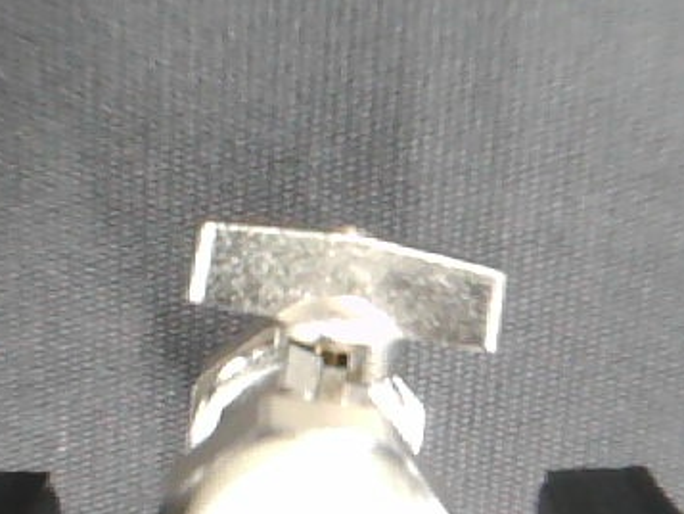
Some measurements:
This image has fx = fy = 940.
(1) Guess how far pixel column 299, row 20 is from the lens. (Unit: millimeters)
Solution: Around 174 mm.
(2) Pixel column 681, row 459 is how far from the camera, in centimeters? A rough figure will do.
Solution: Looks like 20 cm.
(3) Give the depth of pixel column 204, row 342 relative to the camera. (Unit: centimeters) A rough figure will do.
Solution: Maybe 19 cm.
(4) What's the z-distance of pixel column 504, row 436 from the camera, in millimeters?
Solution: Somewhere near 196 mm.
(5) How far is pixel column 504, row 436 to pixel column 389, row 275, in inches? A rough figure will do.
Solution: Estimated: 3 in.
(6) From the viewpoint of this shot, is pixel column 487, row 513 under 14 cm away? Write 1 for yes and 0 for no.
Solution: 0
